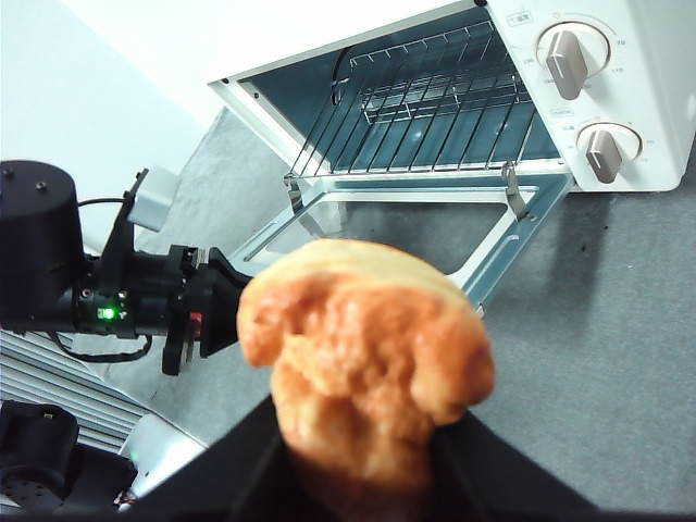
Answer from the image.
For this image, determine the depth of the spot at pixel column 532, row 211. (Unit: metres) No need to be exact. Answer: 0.37 metres
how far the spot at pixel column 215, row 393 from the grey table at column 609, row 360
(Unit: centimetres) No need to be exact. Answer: 39 centimetres
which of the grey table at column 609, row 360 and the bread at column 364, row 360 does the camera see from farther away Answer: The grey table
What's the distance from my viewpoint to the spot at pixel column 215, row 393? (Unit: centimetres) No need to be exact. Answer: 53 centimetres
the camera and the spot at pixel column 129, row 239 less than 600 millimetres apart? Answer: Yes
